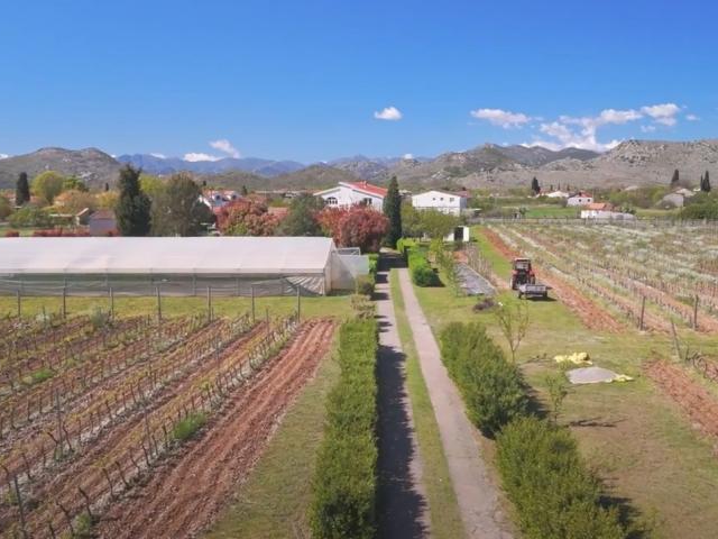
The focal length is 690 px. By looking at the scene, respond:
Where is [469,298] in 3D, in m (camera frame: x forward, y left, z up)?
(34.16, -5.49, -1.42)

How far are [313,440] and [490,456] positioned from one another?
384 cm

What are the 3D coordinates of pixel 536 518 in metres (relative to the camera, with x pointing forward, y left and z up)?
(9.25, -2.40, -3.35)

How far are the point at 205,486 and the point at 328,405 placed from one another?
2.87 meters

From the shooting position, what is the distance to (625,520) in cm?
1123

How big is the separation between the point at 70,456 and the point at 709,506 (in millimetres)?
12058

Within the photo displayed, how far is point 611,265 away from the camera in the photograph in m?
45.1

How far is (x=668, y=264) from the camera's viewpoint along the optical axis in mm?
44537

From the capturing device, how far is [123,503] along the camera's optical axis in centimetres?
1192

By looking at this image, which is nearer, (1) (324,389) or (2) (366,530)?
(2) (366,530)

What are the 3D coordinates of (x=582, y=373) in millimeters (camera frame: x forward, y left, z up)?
(20347, -6657, -3087)

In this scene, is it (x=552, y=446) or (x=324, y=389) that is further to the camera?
(x=324, y=389)

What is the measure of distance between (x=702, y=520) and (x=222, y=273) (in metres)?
27.5

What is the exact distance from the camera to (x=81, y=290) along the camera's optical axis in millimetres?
35762

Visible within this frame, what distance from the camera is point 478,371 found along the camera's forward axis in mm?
15567

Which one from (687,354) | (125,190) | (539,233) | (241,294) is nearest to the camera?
(687,354)

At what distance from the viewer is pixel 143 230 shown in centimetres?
6032

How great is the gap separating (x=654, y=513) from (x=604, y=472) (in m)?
3.62

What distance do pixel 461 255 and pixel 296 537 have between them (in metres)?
46.4

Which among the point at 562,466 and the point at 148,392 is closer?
the point at 562,466

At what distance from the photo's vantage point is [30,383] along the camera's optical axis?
19057 millimetres

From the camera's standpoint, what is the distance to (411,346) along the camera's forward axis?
2459 cm

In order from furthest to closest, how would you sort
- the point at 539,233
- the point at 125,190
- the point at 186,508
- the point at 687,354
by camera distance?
the point at 539,233 > the point at 125,190 > the point at 687,354 > the point at 186,508
